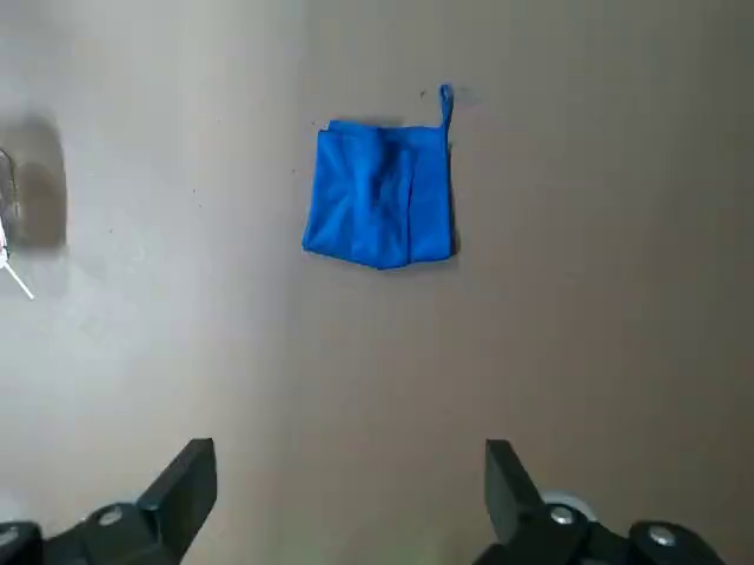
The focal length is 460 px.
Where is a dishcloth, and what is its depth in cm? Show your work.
Location: (379, 194)
Opposite edges: (312, 178), (450, 176)
Apparent size = √((450 − 312)² + (178 − 176)²) = 138 px
Real size ≈ 15.1 cm
Distance = focal length × real size ÷ apparent size = 460 × 15.1 ÷ 138 = 50.3 cm
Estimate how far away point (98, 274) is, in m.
0.530
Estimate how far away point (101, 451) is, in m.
0.573
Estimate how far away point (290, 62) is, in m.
0.485
